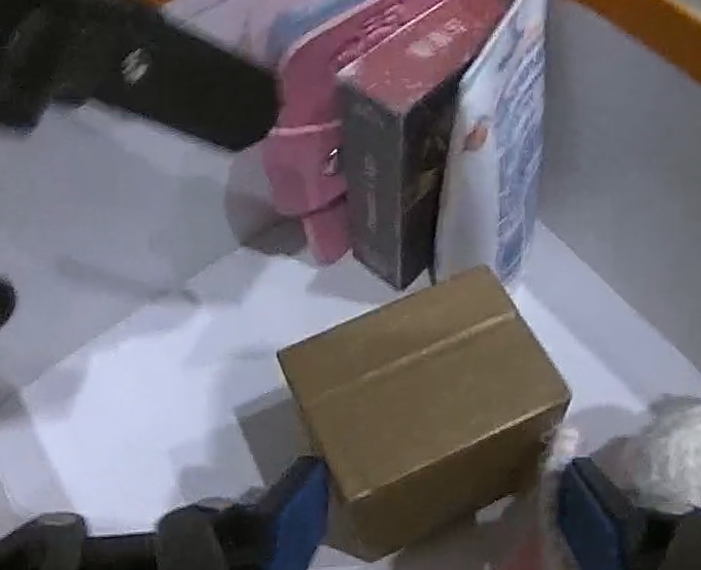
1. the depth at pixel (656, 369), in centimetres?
22.4 cm
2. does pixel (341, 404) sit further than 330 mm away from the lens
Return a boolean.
false
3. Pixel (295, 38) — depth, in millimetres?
192 mm
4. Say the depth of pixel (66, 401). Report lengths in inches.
9.5 in
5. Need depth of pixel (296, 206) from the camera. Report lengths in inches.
9.4 in
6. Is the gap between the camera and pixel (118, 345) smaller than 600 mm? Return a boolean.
true
